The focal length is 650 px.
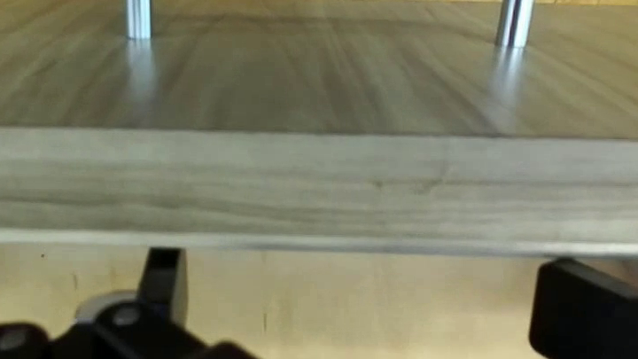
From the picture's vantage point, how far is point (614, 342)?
138mm

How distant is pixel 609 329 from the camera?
138mm

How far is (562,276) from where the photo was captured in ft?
0.51

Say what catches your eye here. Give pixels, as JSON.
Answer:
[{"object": "open wooden drawer", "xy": [233, 188]}]

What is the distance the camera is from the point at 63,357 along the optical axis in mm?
109

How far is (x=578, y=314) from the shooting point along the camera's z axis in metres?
0.15
